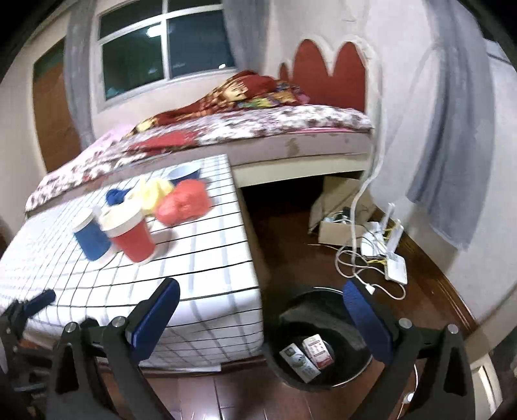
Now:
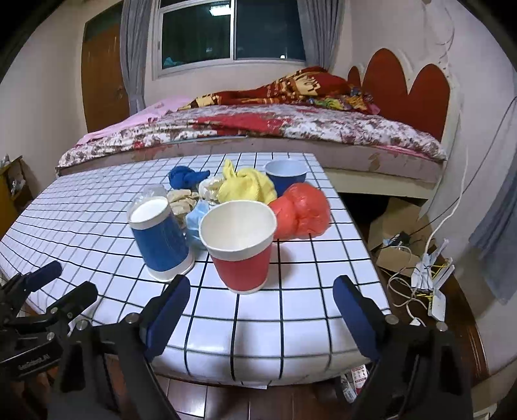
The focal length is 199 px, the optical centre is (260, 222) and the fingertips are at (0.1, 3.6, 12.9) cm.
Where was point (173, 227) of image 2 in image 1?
[96, 228]
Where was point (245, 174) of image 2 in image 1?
[151, 183]
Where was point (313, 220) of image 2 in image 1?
[194, 205]
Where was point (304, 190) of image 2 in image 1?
[187, 184]
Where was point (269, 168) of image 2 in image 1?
[171, 174]
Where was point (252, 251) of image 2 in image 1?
[128, 225]
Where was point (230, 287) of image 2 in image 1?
[131, 260]
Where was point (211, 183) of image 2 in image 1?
[129, 195]
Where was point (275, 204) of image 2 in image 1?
[165, 199]
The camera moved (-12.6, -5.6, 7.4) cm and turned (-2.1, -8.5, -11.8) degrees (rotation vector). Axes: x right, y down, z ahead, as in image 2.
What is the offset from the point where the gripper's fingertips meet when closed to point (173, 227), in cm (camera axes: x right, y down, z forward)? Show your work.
Same point in image 1: (96, 228)
Lens distortion: too large to triangulate
Depth by eye ≈ 20.1 cm
Right of the camera ≈ -9.4 cm
Down from the camera ≈ 0.5 cm
From the fingertips = (right, down, depth) - fingertips = (-9.4, 0.5, 20.1) - (0.1, 3.6, 12.9) = (-9.5, -3.1, 7.2) cm
Would closing now pinch that exact spot? no
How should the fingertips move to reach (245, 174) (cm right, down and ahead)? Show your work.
Same point in image 1: (151, 183)
Lens distortion: too large to triangulate
Depth by eye ≈ 32.0 cm
Right of the camera ≈ -2.4 cm
Down from the camera ≈ -8.0 cm
From the fingertips = (right, down, depth) - fingertips = (-2.4, -8.0, 32.0) - (0.1, 3.6, 12.9) = (-2.5, -11.6, 19.1) cm
Would closing now pinch that exact spot? no
